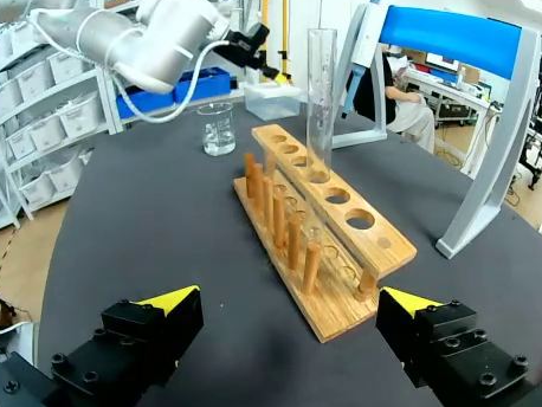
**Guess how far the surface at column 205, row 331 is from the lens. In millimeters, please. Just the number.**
192

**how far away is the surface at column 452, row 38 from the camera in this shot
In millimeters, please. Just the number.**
182

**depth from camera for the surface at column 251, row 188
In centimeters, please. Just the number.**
30

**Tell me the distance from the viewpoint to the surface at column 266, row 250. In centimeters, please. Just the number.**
26

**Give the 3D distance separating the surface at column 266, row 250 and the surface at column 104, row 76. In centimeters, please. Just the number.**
179

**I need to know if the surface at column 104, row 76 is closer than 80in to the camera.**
Yes

